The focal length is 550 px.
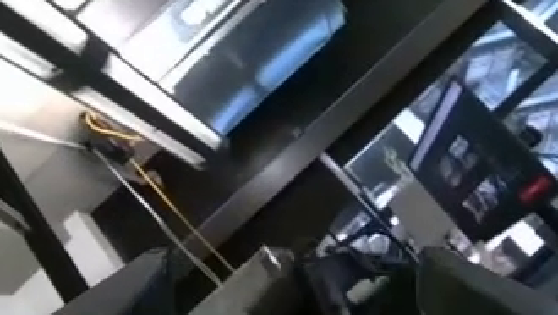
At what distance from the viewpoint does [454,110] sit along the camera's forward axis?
126.2 centimetres

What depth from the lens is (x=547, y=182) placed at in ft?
3.632

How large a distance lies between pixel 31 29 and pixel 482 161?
118.8cm

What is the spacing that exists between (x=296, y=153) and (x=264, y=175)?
0.249 m

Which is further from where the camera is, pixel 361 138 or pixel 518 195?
pixel 361 138

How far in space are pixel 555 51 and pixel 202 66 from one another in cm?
221.6

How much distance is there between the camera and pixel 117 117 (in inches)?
80.75

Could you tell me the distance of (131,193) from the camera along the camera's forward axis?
146.55 inches

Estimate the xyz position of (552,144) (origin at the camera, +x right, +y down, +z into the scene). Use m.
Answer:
(1.665, -0.075, 3.431)

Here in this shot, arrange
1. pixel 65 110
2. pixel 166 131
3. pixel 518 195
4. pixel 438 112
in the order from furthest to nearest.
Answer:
pixel 65 110, pixel 166 131, pixel 438 112, pixel 518 195

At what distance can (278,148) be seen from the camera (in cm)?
356.2

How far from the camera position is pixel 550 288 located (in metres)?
1.415

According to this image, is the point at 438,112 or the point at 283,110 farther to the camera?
the point at 283,110

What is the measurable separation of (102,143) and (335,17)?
1.681 meters

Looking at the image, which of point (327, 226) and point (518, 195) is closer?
point (518, 195)

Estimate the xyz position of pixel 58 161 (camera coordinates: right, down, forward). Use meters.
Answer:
(-1.383, 0.027, 3.356)

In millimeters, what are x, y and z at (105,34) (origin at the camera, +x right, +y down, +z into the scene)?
(-747, -527, 2335)

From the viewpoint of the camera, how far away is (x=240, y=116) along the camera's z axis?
3567 mm

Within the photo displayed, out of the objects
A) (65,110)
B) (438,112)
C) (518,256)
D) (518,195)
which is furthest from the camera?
(518,256)

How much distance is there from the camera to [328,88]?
140.86 inches

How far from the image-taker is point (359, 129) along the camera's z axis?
355.7 cm

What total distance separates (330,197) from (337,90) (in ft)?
2.252

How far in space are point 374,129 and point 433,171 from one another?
2043 millimetres
